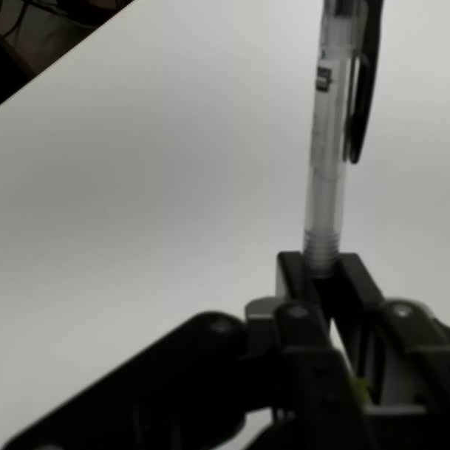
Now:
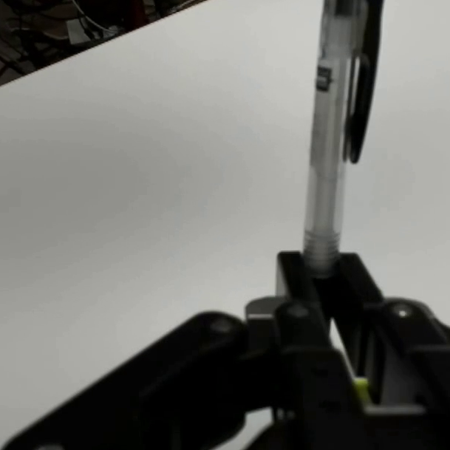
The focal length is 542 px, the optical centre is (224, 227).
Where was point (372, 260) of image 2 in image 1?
[402, 195]
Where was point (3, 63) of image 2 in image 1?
[22, 1]
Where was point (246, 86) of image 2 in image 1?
[262, 33]
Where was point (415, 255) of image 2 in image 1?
[444, 184]
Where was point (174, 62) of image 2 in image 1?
[188, 20]
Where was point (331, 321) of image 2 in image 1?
on the gripper
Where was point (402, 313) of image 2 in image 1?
on the gripper
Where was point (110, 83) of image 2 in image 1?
[132, 55]
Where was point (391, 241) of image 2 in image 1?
[420, 173]
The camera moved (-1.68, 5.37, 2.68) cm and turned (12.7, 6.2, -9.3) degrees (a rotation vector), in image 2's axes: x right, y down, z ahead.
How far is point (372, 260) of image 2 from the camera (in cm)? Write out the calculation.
In image 1: (402, 195)
Lens distortion: small
Corrected for the turn = (402, 195) rotated by (-12.7, -6.2, 9.3) degrees = (335, 339)
Shift in y = 339 - 260 = 79 px
Pixels from centre = 339 - 227 = 112 px
Depth = (focal length * move down - pixels from centre * move ahead) / shift = (542 * 5.37 - 112 * 2.68) / 79 = (2910.54 - 300.16) / 79 = 2610.38 / 79 = 33.0 cm
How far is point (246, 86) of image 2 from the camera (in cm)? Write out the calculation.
In image 1: (262, 33)
Lens distortion: small
Corrected for the turn = (262, 33) rotated by (-12.7, -6.2, 9.3) degrees = (223, 164)
Shift in y = 164 - 86 = 78 px
Pixels from centre = 164 - 227 = -63 px
Depth = (focal length * move down - pixels from centre * move ahead) / shift = (542 * 5.37 - (-63) * 2.68) / 78 = (2910.54 - (-168.84)) / 78 = 3079.38 / 78 = 39.5 cm
